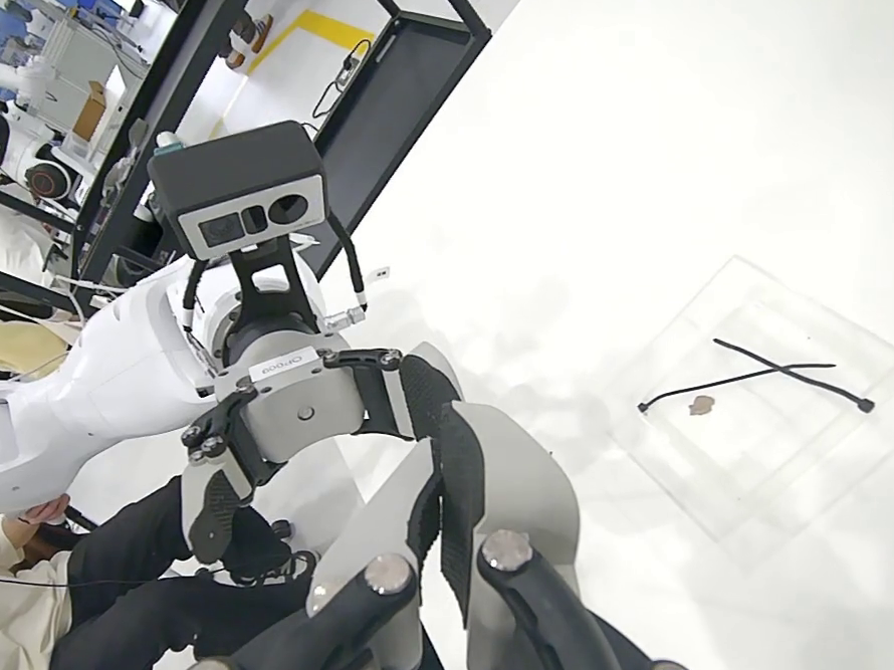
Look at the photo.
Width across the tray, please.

approx. 12.7 cm

